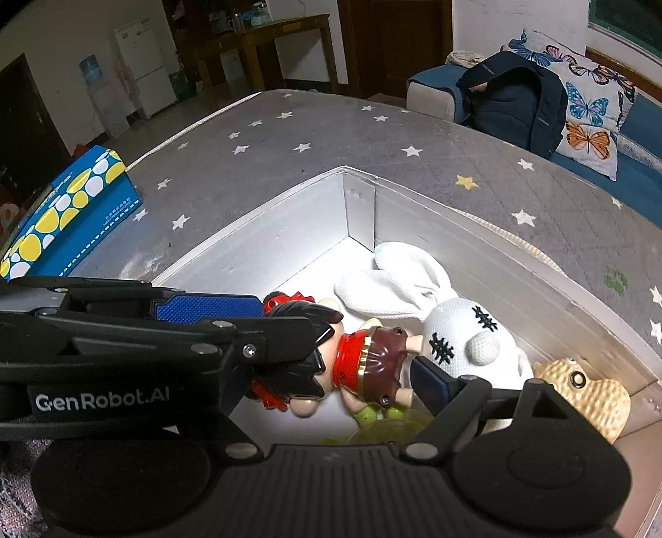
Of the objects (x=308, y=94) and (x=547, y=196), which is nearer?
(x=547, y=196)

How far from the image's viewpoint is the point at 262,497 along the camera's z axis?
1.65 inches

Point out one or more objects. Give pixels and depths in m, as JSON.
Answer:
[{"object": "white box", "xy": [290, 232], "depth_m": 0.214}]

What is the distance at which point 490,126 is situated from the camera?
0.887 m

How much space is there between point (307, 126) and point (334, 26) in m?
2.108

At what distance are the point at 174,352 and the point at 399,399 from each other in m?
0.103

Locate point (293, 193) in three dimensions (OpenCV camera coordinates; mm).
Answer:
(-25, -62, 197)

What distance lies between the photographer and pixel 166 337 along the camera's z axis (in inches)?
2.84

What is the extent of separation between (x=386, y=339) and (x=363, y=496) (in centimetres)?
9.5

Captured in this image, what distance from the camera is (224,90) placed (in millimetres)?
3099

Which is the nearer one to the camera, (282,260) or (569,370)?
(569,370)

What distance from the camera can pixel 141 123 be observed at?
10.266ft

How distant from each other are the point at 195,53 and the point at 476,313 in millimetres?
2689

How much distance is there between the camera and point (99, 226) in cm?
31.8

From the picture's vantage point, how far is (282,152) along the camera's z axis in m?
0.373

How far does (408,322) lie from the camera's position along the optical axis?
0.178 meters

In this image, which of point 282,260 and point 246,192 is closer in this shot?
point 282,260

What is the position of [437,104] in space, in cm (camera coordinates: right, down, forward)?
(37.9, -65.2, 91.3)
